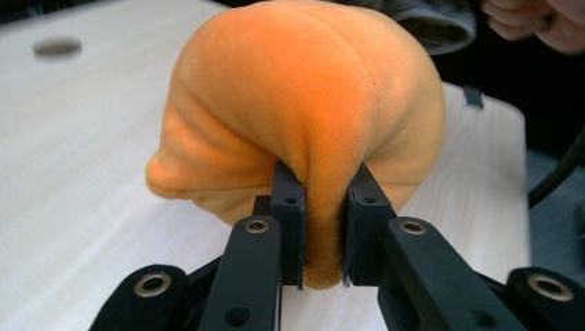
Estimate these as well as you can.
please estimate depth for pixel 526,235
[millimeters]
241 millimeters
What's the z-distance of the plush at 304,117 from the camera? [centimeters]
7.6 centimeters
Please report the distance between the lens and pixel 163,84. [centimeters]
32.6 centimeters
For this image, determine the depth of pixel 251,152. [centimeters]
9.6 centimeters
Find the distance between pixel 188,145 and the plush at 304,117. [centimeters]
4.2 centimeters
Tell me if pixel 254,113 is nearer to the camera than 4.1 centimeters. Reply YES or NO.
NO
